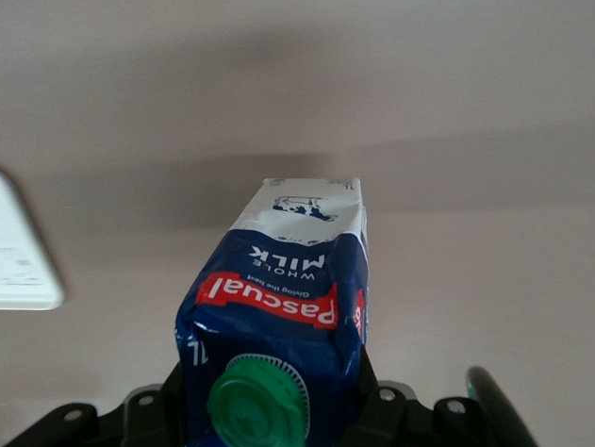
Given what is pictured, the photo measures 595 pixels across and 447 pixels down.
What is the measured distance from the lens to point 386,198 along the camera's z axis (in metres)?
0.39

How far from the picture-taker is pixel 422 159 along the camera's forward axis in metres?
0.36

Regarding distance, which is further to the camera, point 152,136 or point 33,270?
point 33,270

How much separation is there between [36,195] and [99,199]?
80 mm

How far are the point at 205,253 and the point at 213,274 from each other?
331 mm

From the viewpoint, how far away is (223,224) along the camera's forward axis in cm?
42.9

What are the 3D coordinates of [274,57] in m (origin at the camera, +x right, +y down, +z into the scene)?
(-0.021, -0.151, 0.332)

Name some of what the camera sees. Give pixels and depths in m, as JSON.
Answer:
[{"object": "round green cap", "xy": [258, 406], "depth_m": 0.104}]

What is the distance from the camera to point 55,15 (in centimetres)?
33.2

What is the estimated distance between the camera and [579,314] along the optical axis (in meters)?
0.44

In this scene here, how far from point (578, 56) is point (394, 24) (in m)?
0.16

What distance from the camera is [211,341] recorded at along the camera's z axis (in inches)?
4.38

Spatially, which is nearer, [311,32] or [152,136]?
[311,32]

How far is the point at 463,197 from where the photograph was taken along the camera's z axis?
0.38 metres

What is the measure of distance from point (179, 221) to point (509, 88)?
1.202 ft

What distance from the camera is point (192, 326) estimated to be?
11.2 centimetres

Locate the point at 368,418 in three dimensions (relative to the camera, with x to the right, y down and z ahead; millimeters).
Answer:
(19, 53, 99)

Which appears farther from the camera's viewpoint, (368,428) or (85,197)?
(85,197)
